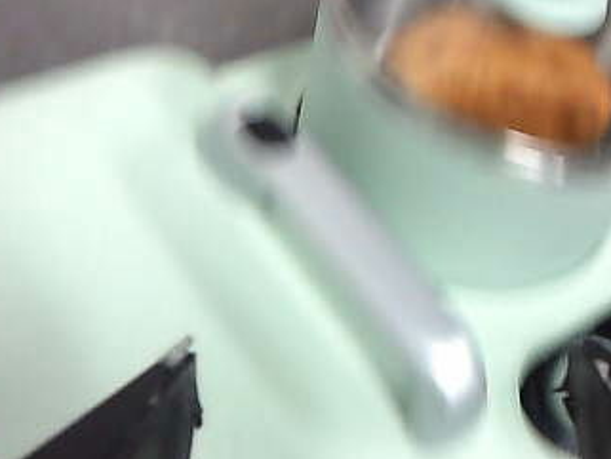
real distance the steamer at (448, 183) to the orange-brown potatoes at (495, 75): 4.9 cm
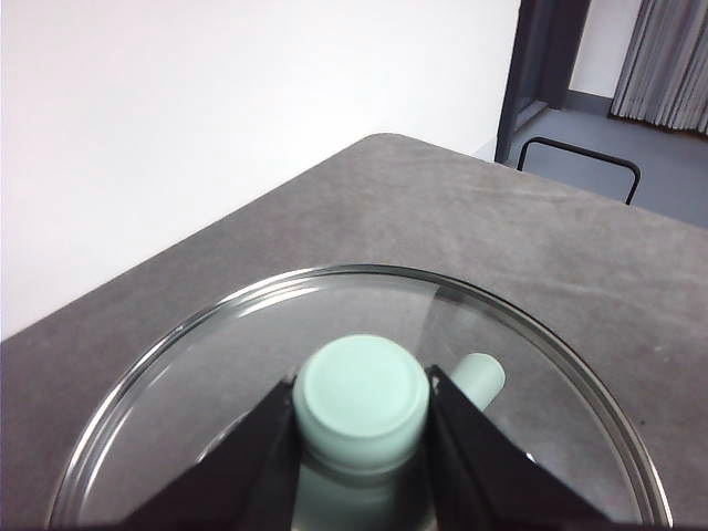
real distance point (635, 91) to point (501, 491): 337.2 cm
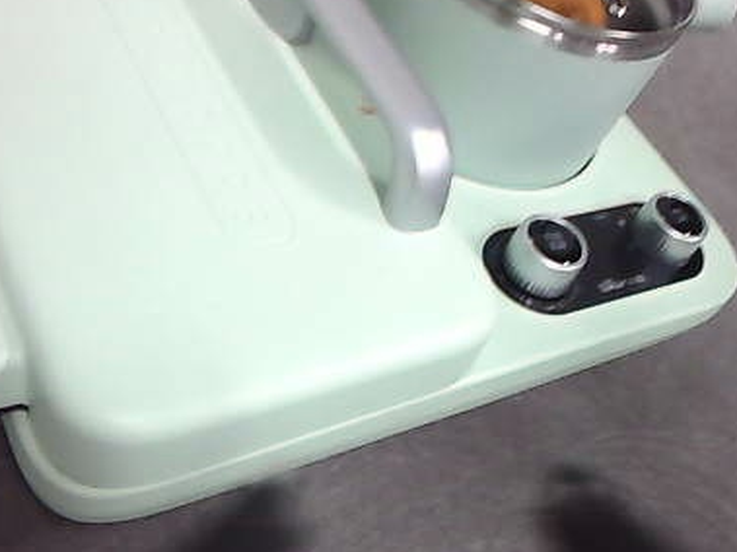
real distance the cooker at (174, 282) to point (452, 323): 9.7 cm
